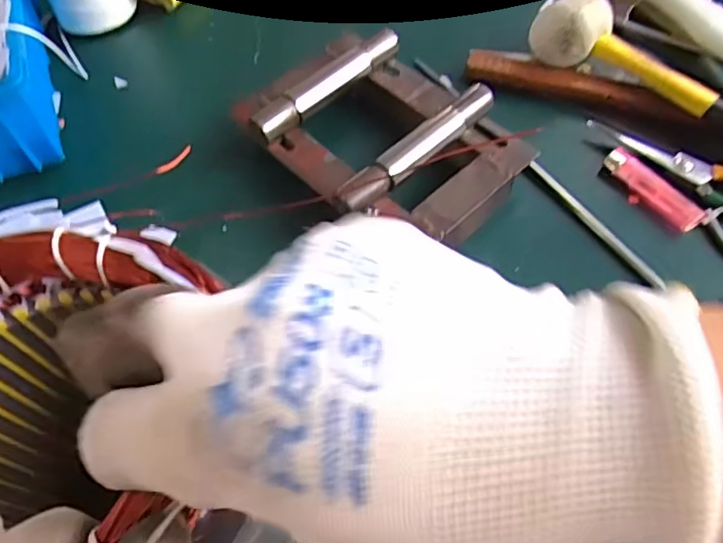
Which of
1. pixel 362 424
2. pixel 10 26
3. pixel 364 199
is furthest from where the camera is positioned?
pixel 10 26

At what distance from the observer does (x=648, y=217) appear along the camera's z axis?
1.383 feet

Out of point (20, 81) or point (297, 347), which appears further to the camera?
point (20, 81)

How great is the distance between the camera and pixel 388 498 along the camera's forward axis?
0.381ft

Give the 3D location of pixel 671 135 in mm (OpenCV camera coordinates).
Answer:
(232, -102, 447)

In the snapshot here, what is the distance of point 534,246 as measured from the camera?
0.418 meters

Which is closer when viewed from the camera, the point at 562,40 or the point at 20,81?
the point at 20,81

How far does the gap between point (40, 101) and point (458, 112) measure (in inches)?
12.37

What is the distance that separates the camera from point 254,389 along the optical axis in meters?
0.117

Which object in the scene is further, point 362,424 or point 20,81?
point 20,81

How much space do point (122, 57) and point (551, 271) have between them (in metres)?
0.446

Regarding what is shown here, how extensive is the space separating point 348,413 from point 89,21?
570mm

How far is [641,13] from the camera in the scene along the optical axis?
523 millimetres

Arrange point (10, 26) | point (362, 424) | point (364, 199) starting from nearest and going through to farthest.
point (362, 424) < point (364, 199) < point (10, 26)

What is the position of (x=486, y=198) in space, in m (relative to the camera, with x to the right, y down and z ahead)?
(0.084, -0.049, 0.405)

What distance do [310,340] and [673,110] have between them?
43.3cm

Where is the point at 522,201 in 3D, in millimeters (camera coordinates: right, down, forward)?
(119, -52, 440)

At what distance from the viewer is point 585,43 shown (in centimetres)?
46.6

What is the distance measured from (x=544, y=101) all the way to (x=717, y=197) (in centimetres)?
14.4

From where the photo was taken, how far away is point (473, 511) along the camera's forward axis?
12.0 cm

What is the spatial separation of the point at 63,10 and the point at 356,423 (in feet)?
1.908

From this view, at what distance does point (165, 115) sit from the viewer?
0.589 meters

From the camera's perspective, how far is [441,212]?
39.7 centimetres
